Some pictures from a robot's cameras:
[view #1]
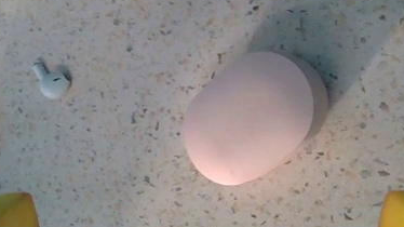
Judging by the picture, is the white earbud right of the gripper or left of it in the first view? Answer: left
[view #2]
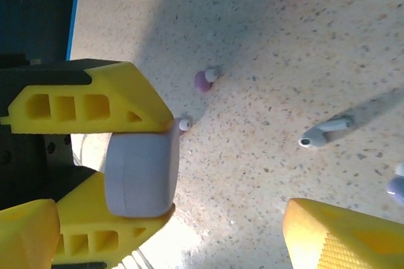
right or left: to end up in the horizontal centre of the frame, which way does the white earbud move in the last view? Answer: left
